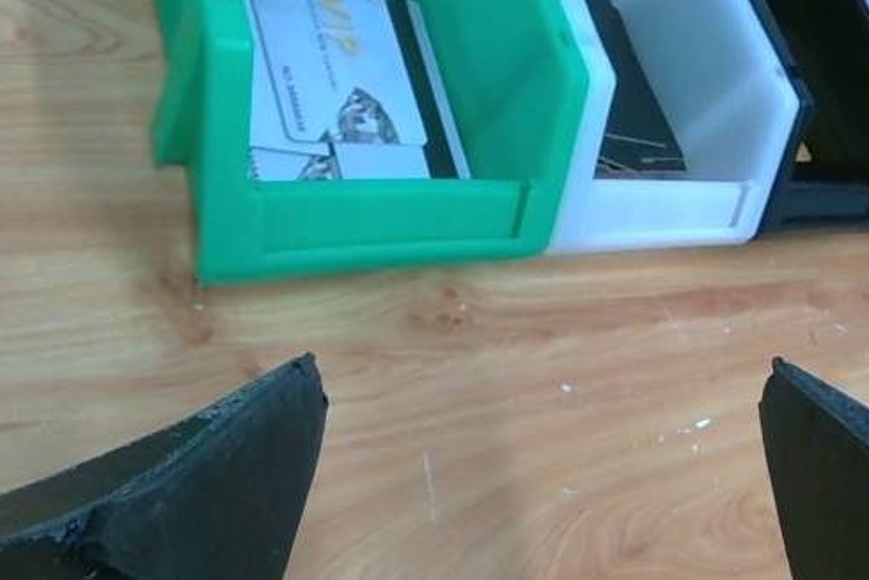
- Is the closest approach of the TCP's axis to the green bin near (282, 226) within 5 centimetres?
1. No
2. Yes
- 1
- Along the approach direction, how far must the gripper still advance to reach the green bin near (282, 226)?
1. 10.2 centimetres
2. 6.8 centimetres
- 2
